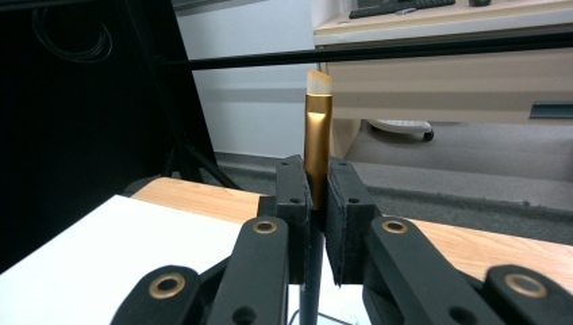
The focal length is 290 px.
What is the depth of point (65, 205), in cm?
121.8
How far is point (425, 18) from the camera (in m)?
1.04
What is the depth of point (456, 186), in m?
1.36
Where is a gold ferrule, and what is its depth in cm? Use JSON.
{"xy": [319, 102], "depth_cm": 9.2}
